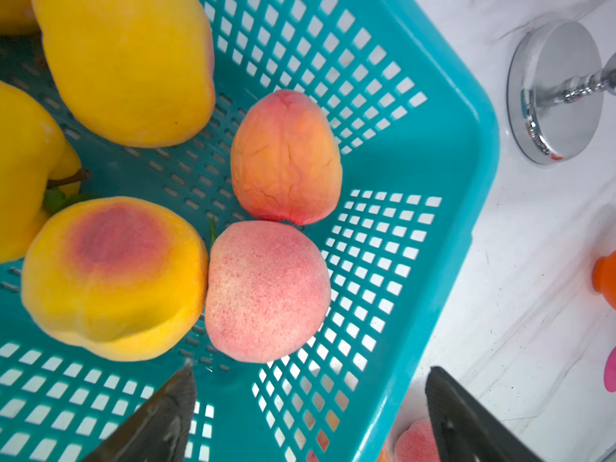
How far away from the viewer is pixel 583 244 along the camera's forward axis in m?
0.372

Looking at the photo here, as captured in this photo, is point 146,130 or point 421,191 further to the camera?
point 421,191

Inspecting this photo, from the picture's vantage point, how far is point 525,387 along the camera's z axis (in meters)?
0.349

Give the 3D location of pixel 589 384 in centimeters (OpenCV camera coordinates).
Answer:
(44.6, 22.9, 41.4)

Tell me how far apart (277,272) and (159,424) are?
69mm

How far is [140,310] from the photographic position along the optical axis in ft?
0.364

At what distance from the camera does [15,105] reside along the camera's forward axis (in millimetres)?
98

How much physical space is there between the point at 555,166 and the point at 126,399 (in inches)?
19.31

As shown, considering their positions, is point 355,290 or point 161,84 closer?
point 161,84

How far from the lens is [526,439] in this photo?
35.9 centimetres

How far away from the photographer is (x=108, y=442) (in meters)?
0.063

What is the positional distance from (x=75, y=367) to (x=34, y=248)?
83mm

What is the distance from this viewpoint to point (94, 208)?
4.53 inches

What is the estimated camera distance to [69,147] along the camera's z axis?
0.403ft

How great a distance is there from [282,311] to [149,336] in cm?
6.0

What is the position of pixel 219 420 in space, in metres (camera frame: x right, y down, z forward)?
(-0.060, 0.120, 0.174)

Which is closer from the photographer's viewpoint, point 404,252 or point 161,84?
point 161,84

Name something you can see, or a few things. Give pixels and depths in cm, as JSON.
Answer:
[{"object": "orange-pink peach", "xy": [285, 155], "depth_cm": 13.1}]
